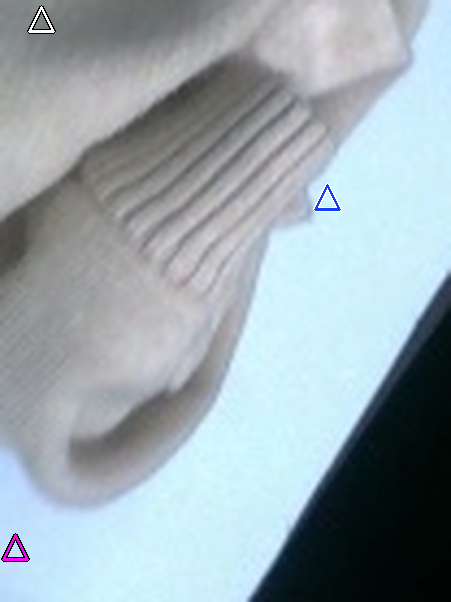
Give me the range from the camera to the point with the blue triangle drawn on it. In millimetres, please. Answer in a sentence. The estimated depth of the point with the blue triangle drawn on it from the camera is 432 mm.
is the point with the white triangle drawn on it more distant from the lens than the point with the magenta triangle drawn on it No
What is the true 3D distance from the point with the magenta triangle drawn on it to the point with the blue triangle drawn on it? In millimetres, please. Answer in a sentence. The actual distance between the point with the magenta triangle drawn on it and the point with the blue triangle drawn on it is close to 196 mm.
